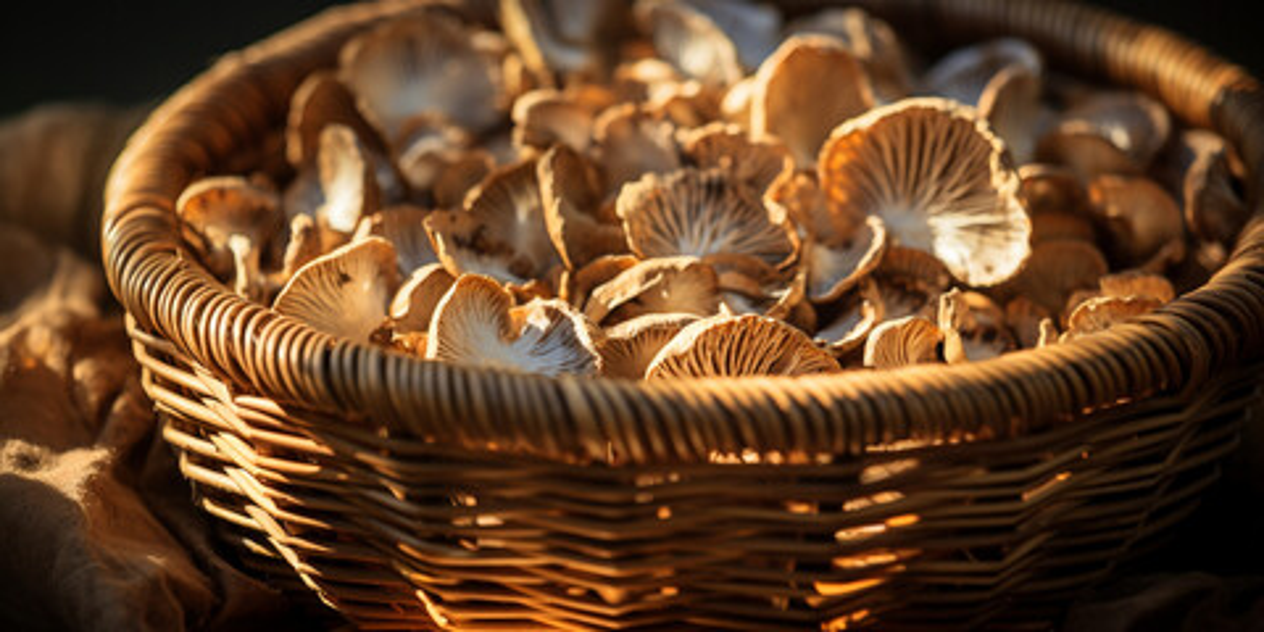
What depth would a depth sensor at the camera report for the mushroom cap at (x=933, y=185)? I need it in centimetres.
Approx. 48.7 cm.
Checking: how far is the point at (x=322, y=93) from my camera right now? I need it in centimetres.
Approx. 53.0 cm.
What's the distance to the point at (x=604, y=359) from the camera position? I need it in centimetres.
Approx. 44.3 cm.
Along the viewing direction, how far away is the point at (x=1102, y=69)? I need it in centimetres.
Approx. 59.0 cm.
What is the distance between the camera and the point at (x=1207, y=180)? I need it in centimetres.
Approx. 50.9 cm.
